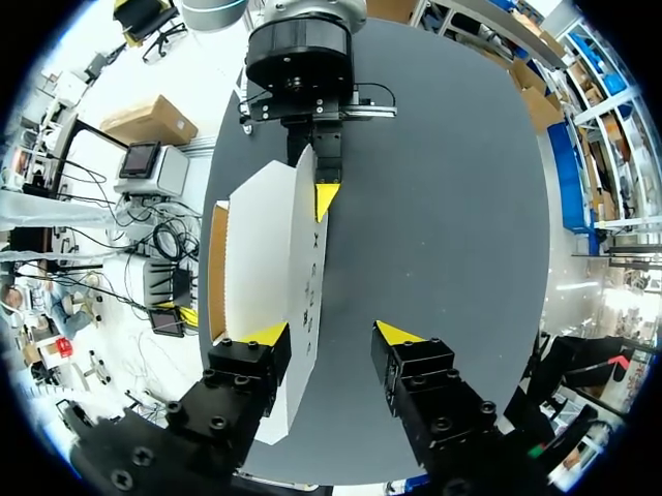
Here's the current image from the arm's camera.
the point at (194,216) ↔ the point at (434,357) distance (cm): 113.8
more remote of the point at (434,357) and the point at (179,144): point at (179,144)
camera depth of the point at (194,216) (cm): 92.3
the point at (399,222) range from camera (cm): 30.0
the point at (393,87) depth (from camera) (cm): 30.2
